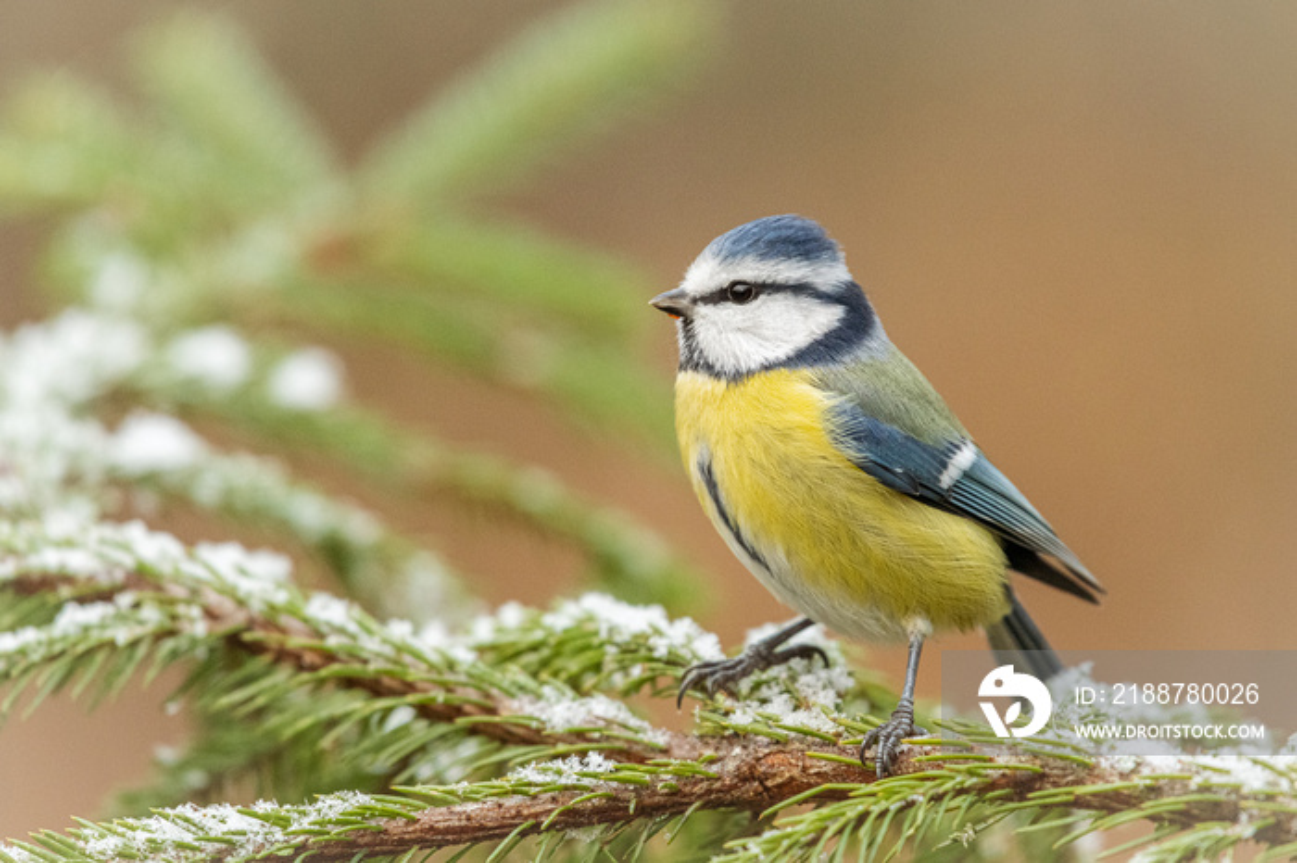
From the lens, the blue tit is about eleven inches away.
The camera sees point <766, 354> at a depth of twelve inches.
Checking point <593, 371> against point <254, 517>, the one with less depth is point <254, 517>.
